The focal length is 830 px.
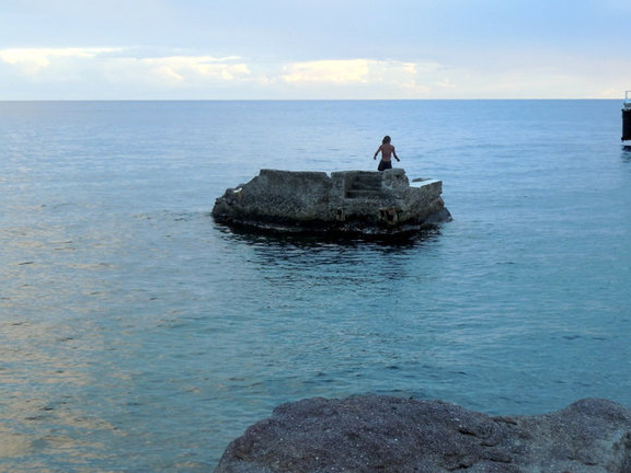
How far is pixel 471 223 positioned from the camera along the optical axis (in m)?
30.2

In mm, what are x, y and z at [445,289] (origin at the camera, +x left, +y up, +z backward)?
(-3029, -1240, -19469)

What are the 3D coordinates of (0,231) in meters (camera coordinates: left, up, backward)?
(10.60, 0.16, -27.68)

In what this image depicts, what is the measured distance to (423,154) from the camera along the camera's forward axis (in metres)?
76.8

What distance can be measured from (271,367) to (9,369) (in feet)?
13.8

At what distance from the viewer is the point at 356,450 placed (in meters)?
6.53

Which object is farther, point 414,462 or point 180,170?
point 180,170

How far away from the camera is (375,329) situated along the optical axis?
15877mm

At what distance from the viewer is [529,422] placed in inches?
297

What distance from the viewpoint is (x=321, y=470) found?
6.26 meters

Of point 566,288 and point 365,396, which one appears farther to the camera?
point 566,288

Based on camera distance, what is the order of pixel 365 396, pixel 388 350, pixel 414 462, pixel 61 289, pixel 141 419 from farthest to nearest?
pixel 61 289, pixel 388 350, pixel 141 419, pixel 365 396, pixel 414 462

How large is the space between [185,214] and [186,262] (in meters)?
9.68

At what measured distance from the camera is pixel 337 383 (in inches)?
493

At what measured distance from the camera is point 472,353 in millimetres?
14214

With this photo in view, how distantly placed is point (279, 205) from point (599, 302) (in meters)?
11.4

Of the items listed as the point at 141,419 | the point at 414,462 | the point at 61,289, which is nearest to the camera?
the point at 414,462

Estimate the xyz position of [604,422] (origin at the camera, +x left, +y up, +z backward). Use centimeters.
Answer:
(-258, -166, -749)

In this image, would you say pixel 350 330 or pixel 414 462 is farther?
pixel 350 330

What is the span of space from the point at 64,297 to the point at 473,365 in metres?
9.57

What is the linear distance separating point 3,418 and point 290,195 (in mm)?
16020

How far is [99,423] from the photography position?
10.9 meters

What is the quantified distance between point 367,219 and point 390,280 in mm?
5789
